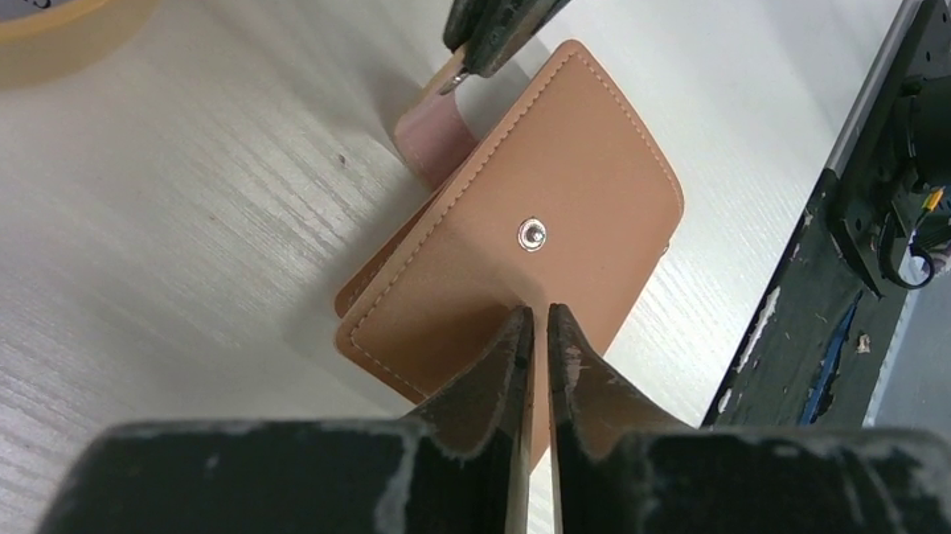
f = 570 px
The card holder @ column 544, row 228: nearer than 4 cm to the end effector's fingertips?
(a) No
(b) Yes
(b)
